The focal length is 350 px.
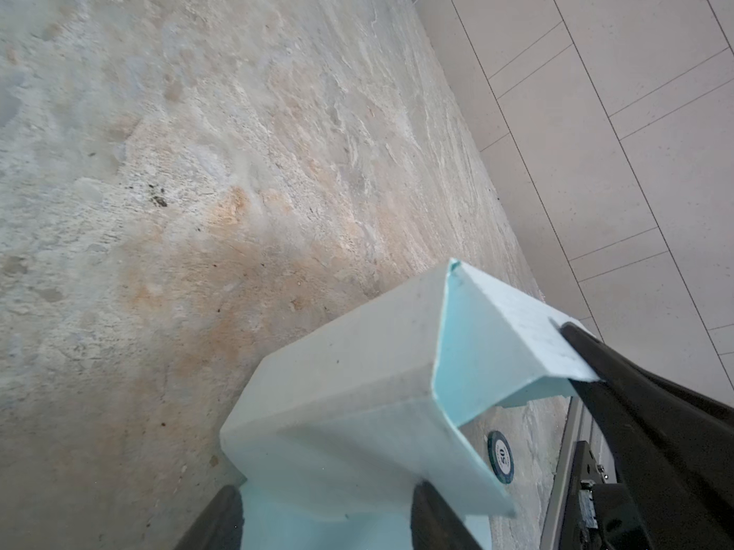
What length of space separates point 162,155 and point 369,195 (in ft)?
0.565

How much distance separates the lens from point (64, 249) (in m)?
0.117

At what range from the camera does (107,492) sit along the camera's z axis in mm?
101

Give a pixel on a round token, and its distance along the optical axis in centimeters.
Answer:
(500, 457), 31.1 centimeters

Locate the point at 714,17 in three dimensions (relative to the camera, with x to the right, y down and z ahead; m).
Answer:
(0.450, -0.314, 0.550)

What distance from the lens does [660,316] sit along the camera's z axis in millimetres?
618

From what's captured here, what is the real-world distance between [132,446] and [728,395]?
79.3cm

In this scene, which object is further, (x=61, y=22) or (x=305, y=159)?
(x=305, y=159)

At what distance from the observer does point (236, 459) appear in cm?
13.1

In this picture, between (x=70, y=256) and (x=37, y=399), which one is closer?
(x=37, y=399)

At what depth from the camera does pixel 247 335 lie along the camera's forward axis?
163 millimetres

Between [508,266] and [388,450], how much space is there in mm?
491

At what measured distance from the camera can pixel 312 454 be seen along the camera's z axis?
108 mm

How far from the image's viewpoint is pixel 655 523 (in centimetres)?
11.5

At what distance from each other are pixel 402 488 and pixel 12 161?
0.550ft

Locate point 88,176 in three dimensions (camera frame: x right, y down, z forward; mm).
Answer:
(-113, -37, 133)

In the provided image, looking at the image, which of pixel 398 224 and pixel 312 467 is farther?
pixel 398 224

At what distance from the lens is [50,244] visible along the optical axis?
115 millimetres
